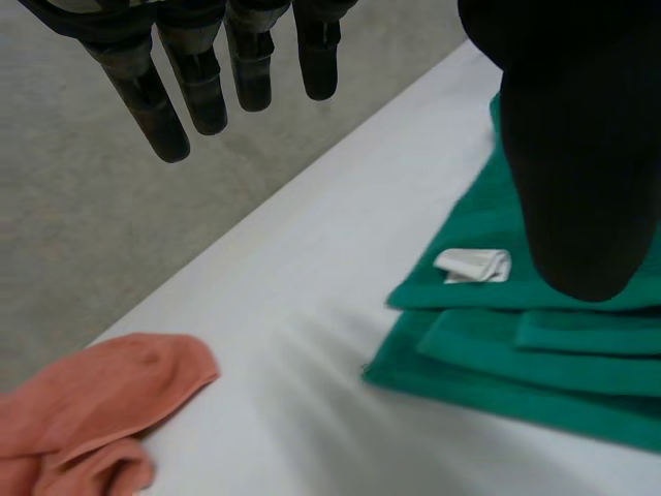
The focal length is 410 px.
Operator: What's the 3D distance the orange cloth at 94,404 to pixel 364,135, in cm?
Robot: 54.1 cm
Operator: farther from camera: pixel 300,265 than the orange cloth at 94,404? Answer yes or no.
Robot: Yes
Operator: Quick one: depth of pixel 340,100, in cm?
Robot: 76.6 cm
Operator: Does pixel 374,168 or pixel 353,409 sit farther from the camera?
Robot: Pixel 374,168
Operator: which one is more distant pixel 364,135 or pixel 291,406
Robot: Pixel 364,135
Operator: Estimate the distance that separates pixel 353,409 and pixel 291,406. Answer in cm.
Robot: 5.4 cm
Operator: Depth of pixel 100,203 from the viewer, in cm?
Robot: 63.1 cm
